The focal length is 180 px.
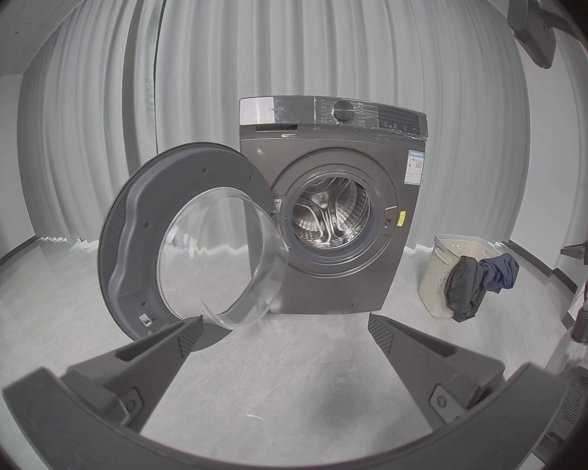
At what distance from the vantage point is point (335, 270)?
2.161ft

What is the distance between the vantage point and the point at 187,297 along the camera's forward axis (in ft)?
0.864

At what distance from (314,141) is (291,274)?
46.6 cm

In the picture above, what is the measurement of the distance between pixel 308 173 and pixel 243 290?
390mm

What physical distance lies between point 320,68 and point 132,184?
111.3 centimetres

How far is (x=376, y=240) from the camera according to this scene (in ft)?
2.001

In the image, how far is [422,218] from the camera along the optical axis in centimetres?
118.6

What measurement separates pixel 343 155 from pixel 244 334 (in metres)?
0.765

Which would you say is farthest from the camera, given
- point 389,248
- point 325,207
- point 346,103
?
point 325,207

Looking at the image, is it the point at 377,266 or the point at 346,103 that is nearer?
the point at 346,103

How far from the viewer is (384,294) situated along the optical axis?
0.726 metres

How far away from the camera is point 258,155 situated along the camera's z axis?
484mm

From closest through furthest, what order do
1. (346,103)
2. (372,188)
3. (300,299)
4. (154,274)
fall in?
(154,274) → (346,103) → (372,188) → (300,299)

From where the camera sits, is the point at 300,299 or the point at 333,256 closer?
the point at 333,256

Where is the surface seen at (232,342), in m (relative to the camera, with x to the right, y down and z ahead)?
(-0.244, 0.438, 0.630)

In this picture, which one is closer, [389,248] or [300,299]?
[389,248]

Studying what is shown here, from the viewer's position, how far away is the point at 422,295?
0.828m

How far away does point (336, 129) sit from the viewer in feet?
1.472

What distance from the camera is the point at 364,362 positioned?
0.565 metres

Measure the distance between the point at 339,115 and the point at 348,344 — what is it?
807mm

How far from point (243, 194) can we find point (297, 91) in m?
0.864

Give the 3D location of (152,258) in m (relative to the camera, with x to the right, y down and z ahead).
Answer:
(-0.206, 0.036, 0.212)

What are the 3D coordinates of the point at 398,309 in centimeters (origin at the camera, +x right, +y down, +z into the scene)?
(53.3, 38.0, 79.3)
